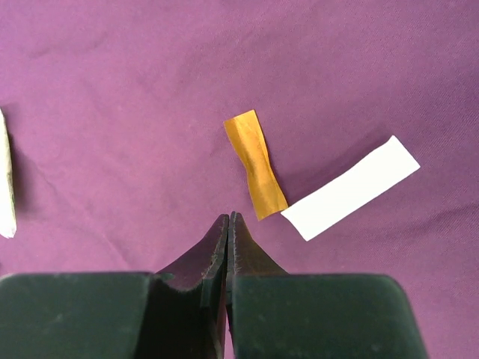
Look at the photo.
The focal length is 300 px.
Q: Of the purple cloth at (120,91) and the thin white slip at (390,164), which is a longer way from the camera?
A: The purple cloth.
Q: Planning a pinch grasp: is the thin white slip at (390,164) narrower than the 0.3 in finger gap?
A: No.
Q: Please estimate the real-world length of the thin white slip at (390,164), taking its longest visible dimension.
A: 7.1 cm.
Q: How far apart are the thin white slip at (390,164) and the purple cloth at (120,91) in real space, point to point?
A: 15.9 cm.
